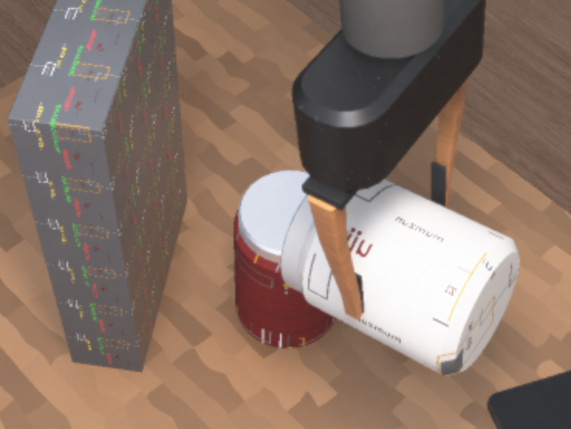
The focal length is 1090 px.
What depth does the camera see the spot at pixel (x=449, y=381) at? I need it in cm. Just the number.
90.2
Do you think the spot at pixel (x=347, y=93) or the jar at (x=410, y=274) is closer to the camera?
spot at pixel (x=347, y=93)
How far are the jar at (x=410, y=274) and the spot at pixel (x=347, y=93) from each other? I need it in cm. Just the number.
15.4
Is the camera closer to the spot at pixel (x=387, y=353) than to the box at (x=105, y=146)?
Nope
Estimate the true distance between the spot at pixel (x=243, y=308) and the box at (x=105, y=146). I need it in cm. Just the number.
26.5
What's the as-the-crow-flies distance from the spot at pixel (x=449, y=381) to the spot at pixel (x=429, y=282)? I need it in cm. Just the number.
33.6
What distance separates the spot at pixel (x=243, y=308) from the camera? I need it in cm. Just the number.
89.7
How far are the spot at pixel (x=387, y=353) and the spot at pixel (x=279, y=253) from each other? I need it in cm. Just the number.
16.7
